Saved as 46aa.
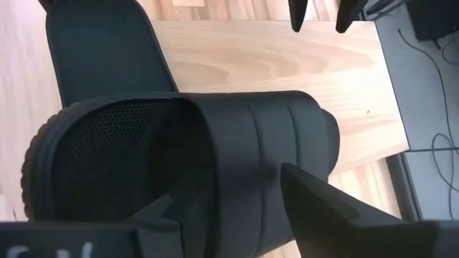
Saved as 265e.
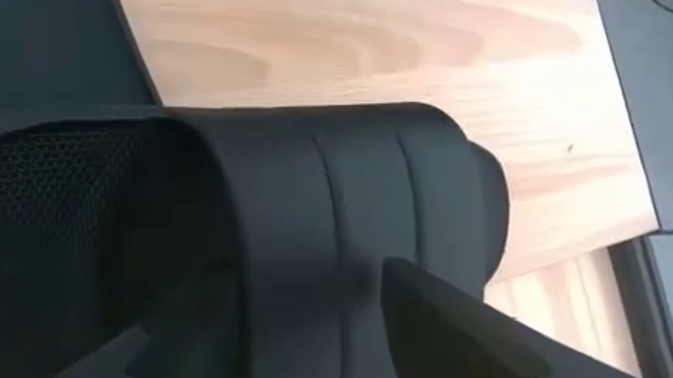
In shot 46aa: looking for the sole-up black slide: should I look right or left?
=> left
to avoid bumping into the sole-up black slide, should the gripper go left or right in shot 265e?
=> right
